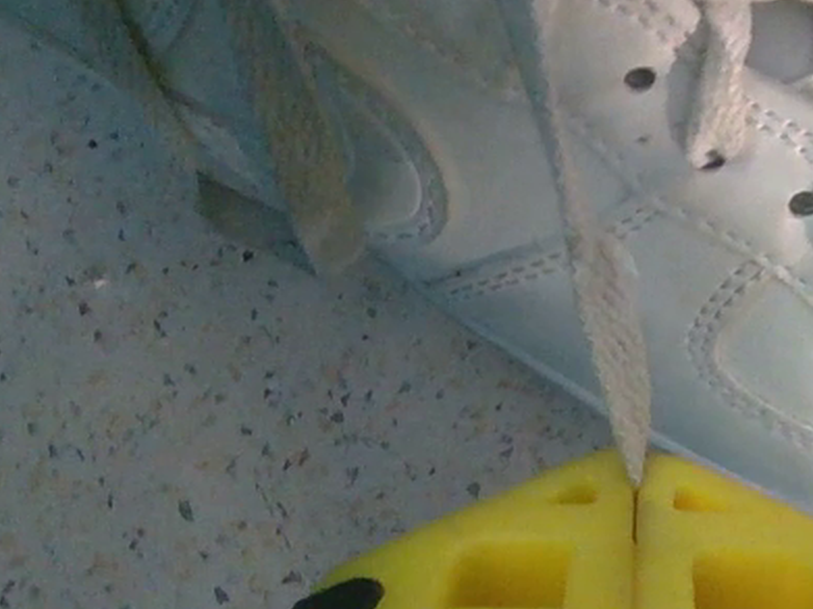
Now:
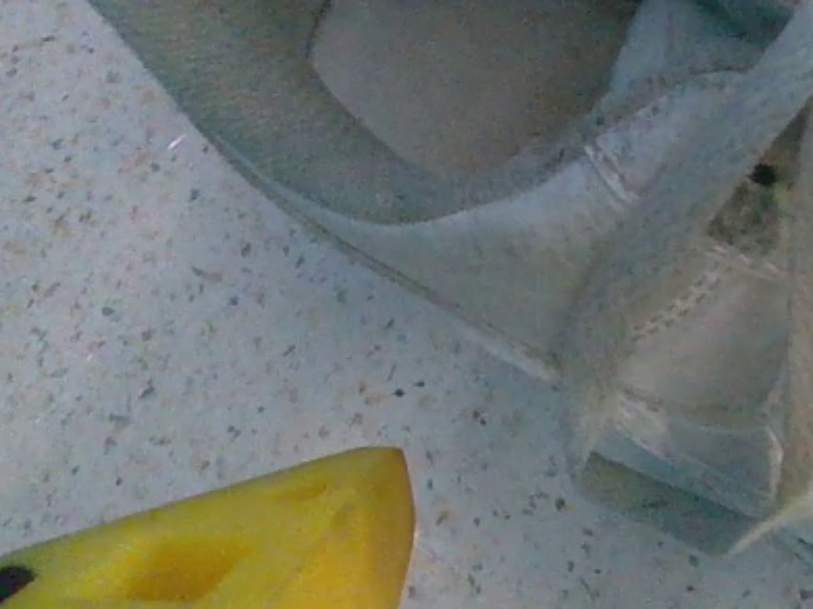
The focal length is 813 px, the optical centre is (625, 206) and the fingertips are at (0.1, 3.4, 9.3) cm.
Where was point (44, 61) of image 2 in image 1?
out of view
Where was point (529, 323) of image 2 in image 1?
[58, 18]
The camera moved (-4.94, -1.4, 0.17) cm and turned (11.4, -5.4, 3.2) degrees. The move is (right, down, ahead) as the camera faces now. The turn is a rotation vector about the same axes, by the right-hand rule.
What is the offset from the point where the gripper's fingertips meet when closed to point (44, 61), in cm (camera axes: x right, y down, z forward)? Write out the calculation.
Match in image 1: out of view, so can't triangulate
Estimated depth: about 23.7 cm
Right of the camera: about -17.2 cm
Down from the camera: about -4.3 cm
From the fingertips = (right, down, depth) - fingertips = (-17.2, -4.3, 23.7) - (0.1, 3.4, 9.3) = (-17.3, -7.7, 14.4) cm
Between the fingers? no
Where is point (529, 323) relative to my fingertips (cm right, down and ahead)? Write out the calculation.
Match in image 1: (58, 18)
Lens distortion: small
Without the rotation = (58, 18) rotated by (-11.4, 5.4, -3.2) degrees = (171, 216)
Shift in x = 171 - 529 = -358 px
Pixels from centre = 171 - 625 = -454 px
Depth = (focal length * move right - pixels from centre * move ahead) / shift = (813 * (-4.94) - (-454) * 0.17) / (-358) = (-4016.22 - (-77.18)) / (-358) = -3939.04 / (-358) = 11.0 cm
Right of the camera = (x - centre x) * depth / focal length = (529 - 625) * 11.0 / 813 = -1.3 cm
Down from the camera = (y - centre y) * depth / focal length = (323 - 206) * 11.0 / 813 = 1.6 cm
From the fingertips = (right, down, depth) - fingertips = (-1.3, 1.6, 11.0) - (0.1, 3.4, 9.3) = (-1.4, -1.8, 1.7) cm
Between the fingers? no
